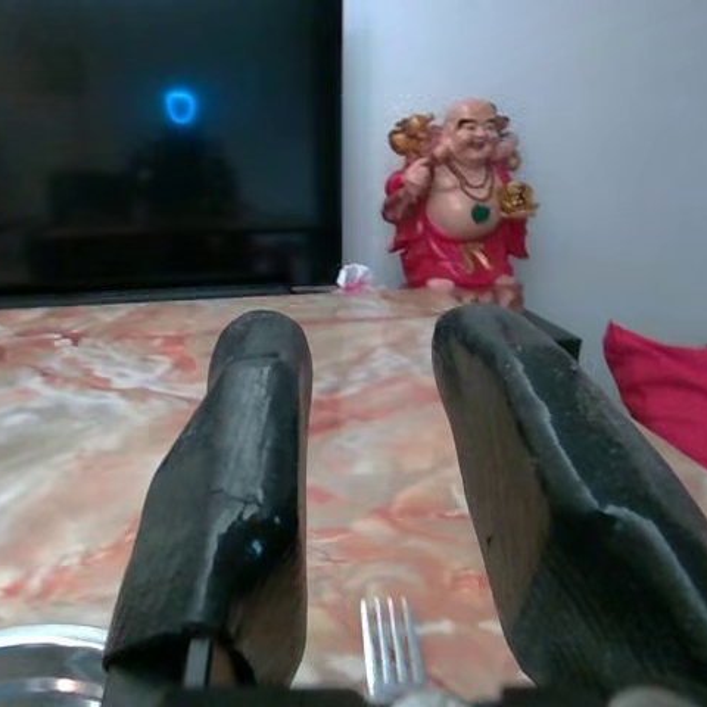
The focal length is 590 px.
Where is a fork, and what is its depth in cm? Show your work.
Pixel: (392, 638)
Edge pixels: (364, 650), (418, 644)
Apparent span = √((418 - 364)² + (650 - 644)²) = 54 px
True span ≈ 2.4 cm
Depth = focal length · true span / apparent span = 590 · 2.4 / 54 = 26.2 cm
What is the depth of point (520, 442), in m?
0.068
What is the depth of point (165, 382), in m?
0.558
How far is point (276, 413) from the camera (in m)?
0.069
